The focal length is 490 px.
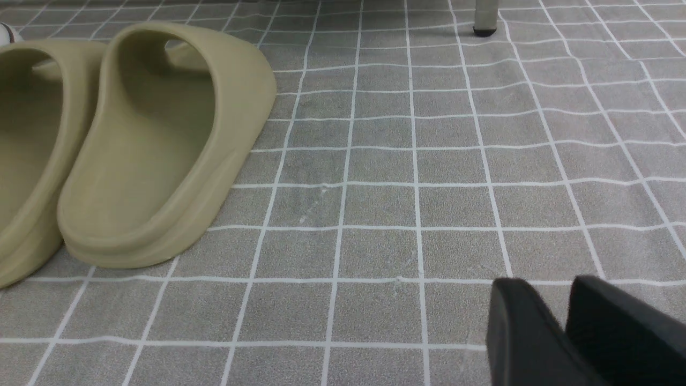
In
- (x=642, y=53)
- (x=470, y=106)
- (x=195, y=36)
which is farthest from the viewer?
(x=642, y=53)

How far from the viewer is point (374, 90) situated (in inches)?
16.17

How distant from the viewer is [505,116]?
0.367 m

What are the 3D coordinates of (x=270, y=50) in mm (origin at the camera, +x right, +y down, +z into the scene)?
(-82, -149, 481)

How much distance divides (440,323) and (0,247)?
0.800 feet

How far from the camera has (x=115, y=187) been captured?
1.035 ft

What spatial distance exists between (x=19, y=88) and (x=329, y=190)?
0.237m

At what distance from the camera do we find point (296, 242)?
0.964ft

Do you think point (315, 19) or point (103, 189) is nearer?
point (103, 189)

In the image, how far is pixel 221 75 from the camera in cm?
30.6

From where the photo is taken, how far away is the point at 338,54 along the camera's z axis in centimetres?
46.2

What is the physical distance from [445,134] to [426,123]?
0.064 feet

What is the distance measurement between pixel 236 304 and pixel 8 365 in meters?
0.119

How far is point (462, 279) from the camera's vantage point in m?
0.264

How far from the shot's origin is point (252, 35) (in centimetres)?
51.3

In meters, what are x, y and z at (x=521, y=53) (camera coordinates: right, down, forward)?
(0.149, -0.131, 0.433)

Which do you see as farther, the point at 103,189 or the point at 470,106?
the point at 470,106

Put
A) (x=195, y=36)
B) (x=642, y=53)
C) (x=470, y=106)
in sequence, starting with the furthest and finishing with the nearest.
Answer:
(x=642, y=53) → (x=470, y=106) → (x=195, y=36)

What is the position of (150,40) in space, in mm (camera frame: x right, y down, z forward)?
(-143, -114, 346)

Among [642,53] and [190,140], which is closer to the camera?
[190,140]

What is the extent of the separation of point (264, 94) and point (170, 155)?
8.3 cm

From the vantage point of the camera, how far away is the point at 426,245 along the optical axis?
283 millimetres

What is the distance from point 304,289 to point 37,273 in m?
0.167
